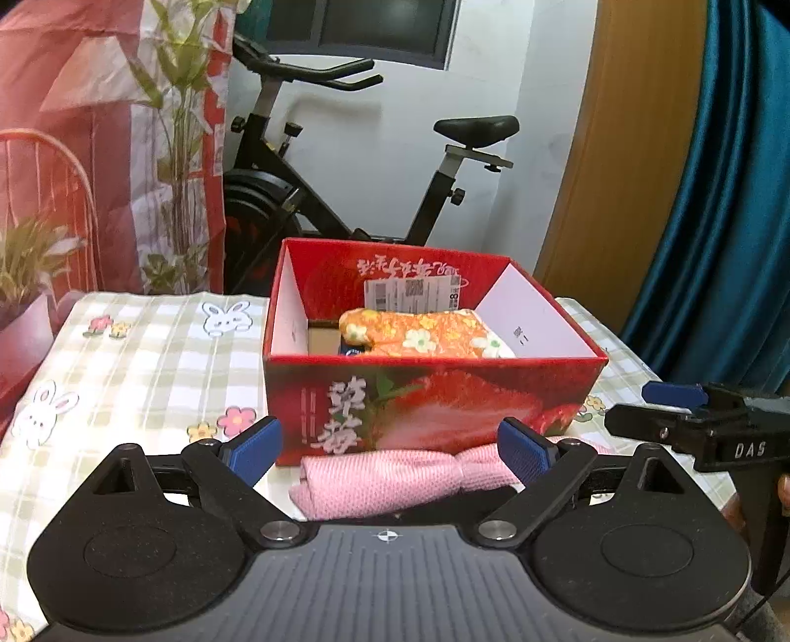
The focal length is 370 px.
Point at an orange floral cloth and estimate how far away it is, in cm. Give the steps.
Location: (456, 333)
Edges: (340, 332), (495, 334)
Size in the image = sqrt((495 - 340)**2 + (334 - 332)**2) = 155 px
Actual size ~ 17.6 cm
Depth = focal length * actual size / size in the image = 370 * 17.6 / 155 = 42.0 cm
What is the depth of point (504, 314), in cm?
46.0
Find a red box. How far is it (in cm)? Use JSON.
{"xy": [445, 404], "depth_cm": 29.4}
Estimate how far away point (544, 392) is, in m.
0.310
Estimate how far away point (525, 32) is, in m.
0.919
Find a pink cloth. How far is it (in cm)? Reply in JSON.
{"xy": [376, 482], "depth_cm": 27.8}
